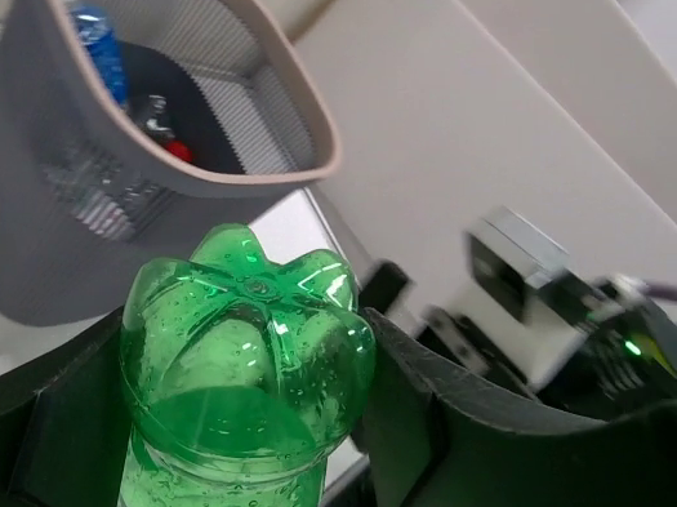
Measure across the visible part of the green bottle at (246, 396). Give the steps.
Real size ≈ 5.4 cm
Opposite edges: (126, 391), (364, 401)
Size in pixels = √((364 - 126)² + (401 - 391)²) = 238 px
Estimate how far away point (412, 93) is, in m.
0.898
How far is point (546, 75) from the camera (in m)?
0.789
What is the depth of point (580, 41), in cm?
76.2
